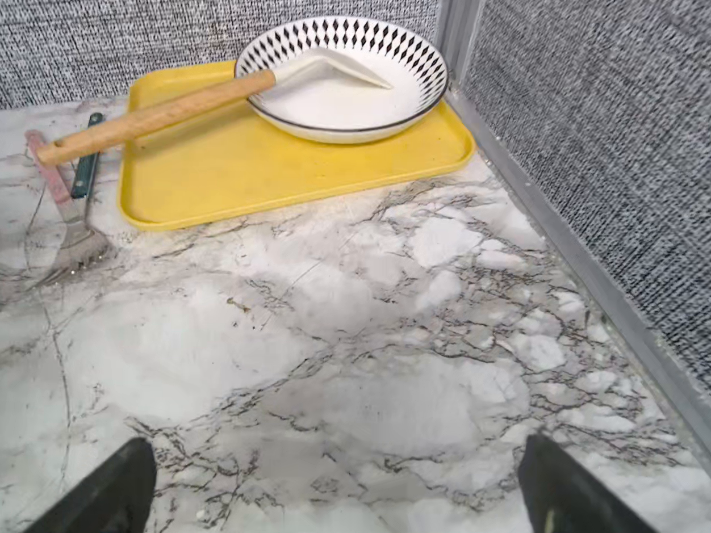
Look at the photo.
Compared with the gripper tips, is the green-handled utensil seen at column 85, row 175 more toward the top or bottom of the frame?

The green-handled utensil seen at column 85, row 175 is nearer the top of the frame than the gripper tips.

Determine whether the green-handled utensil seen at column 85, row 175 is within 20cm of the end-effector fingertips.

No

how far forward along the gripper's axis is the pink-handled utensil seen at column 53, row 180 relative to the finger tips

Counting only the direction the gripper points, the pink-handled utensil seen at column 53, row 180 is ahead of the jaw tips by 24.5cm.

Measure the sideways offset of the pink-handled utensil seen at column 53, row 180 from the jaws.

Centering the tool tip on the pink-handled utensil seen at column 53, row 180 calls for a sideways translation of 24.3cm to the left.

